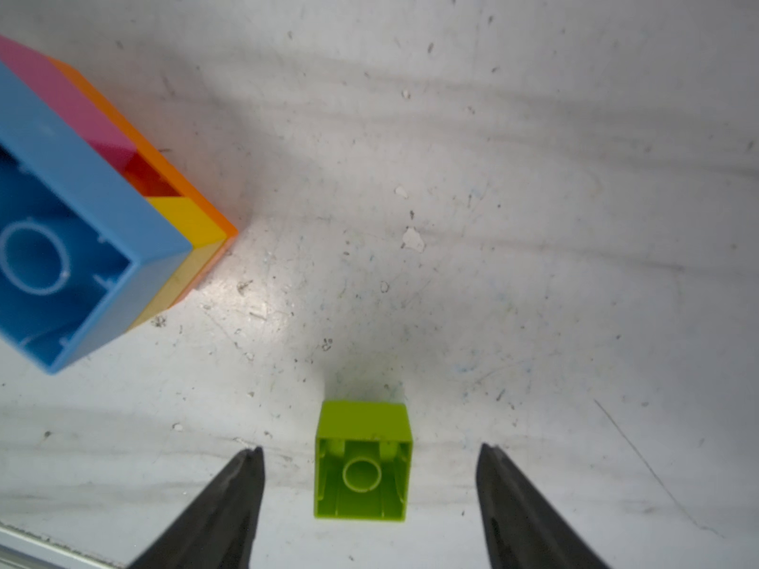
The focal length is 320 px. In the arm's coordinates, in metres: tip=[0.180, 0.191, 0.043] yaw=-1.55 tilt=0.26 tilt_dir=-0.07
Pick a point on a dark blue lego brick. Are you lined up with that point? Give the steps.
Dark blue lego brick: pixel (55, 252)
Spot straight below the gripper: (371, 435)
Error right in the image ≈ -0.070 m
Error up in the image ≈ 0.060 m
Image right, in the arm's axes = (cos(yaw), sin(yaw)) = (cos(-1.55), sin(-1.55)) = (0.021, -1.000)
Image up, in the arm's axes = (-sin(yaw), cos(yaw)) = (1.000, 0.021)
Move = error right * image right + error up * image up = -0.070 * (0.021, -1.000) + 0.060 * (1.000, 0.021) = (0.059, 0.071) m
New position = tip + move = (0.180, 0.191) + (0.059, 0.071) = (0.239, 0.262) m
Length of the move = sqrt(0.059^2 + 0.071^2) = 0.092 m
Lined up (within 0.02 m)? 0.092 >= 0.02, so no
